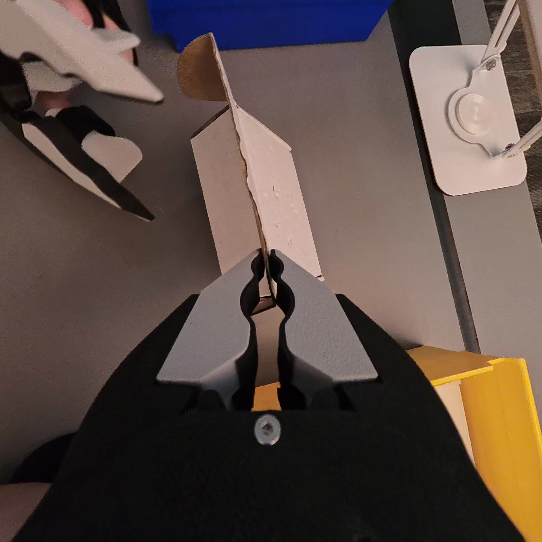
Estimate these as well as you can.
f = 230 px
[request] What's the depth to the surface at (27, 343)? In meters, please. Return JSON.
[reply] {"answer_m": 0.236}
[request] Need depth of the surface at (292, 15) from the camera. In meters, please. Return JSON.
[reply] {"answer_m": 0.265}
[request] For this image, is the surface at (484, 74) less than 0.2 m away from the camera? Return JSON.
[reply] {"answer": false}
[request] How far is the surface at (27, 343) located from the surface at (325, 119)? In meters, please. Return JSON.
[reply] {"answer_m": 0.437}
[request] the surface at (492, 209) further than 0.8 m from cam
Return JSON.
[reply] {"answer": false}
